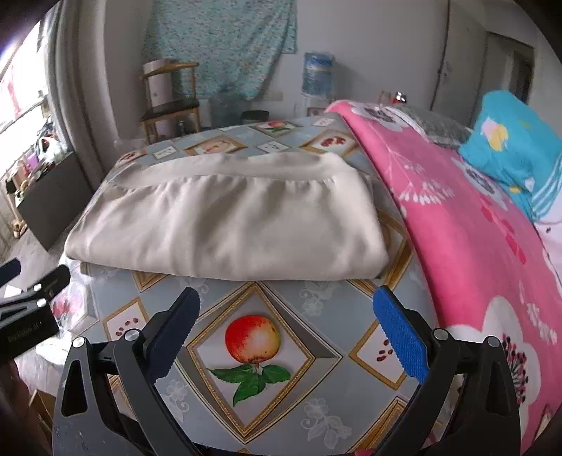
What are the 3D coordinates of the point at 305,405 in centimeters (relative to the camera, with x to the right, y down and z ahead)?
(1.7, 15.7, 14.6)

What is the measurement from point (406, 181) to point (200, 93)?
1.853 metres

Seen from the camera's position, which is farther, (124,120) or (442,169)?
(124,120)

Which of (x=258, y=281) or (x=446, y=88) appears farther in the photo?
(x=446, y=88)

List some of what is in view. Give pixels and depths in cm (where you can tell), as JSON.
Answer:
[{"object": "pink floral blanket", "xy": [474, 224]}, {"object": "blue pillow", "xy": [512, 147]}, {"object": "cream garment", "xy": [228, 217], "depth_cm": 25.4}, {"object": "fruit-patterned bed cover", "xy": [253, 379], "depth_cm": 16.3}]

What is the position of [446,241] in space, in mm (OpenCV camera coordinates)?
(240, 17, 259)

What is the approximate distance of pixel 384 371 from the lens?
0.545 ft

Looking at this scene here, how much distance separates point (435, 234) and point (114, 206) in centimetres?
53.0

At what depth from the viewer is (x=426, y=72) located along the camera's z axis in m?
1.379

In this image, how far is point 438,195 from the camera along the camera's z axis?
0.331 meters

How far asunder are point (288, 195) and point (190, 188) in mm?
139

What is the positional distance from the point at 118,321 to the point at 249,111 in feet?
5.847

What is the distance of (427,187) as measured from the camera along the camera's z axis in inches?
13.61

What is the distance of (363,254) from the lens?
0.757 feet

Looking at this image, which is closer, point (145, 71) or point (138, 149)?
point (138, 149)

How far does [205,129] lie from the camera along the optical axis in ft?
5.432

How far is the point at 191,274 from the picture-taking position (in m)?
0.215

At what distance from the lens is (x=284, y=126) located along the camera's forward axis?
59.0 centimetres
